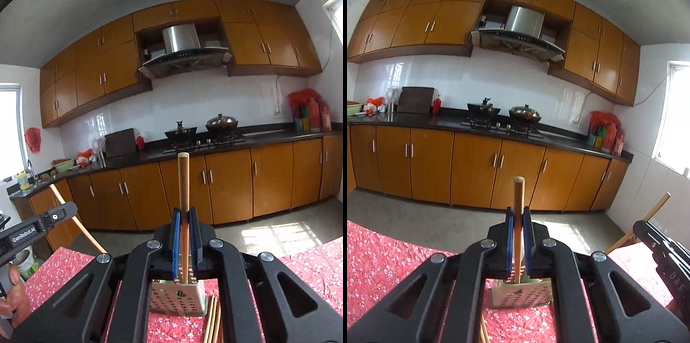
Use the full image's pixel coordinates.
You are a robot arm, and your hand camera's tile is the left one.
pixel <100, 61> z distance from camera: 137 centimetres
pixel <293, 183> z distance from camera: 119 centimetres
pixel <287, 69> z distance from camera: 113 centimetres
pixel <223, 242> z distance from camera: 8 centimetres
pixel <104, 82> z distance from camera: 143 centimetres
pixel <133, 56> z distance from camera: 131 centimetres
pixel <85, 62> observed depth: 139 centimetres
